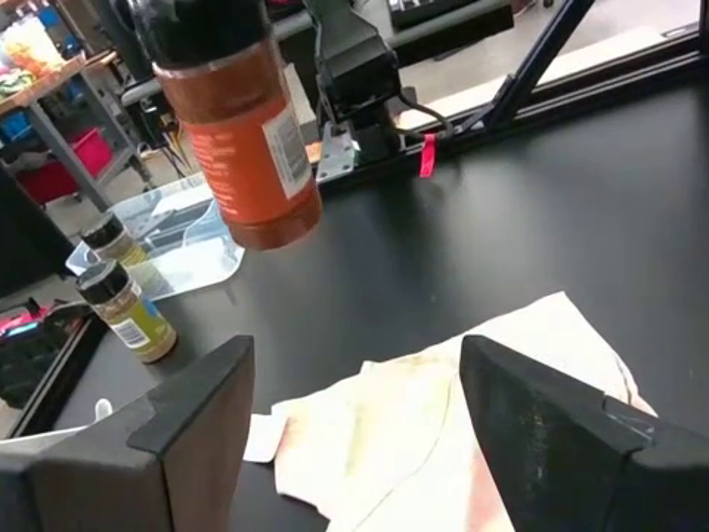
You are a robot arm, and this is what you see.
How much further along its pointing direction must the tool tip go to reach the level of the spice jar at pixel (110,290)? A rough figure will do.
~30 cm
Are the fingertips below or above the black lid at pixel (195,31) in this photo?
below
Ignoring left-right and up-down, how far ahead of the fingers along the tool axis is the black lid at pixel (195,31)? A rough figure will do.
~7 cm
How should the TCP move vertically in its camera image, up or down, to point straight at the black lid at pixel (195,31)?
up
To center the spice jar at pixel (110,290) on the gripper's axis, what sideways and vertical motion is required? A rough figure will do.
left by 20 cm; down by 11 cm
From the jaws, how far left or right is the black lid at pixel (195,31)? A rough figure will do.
left by 5 cm
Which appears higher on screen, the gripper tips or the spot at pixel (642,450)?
the gripper tips
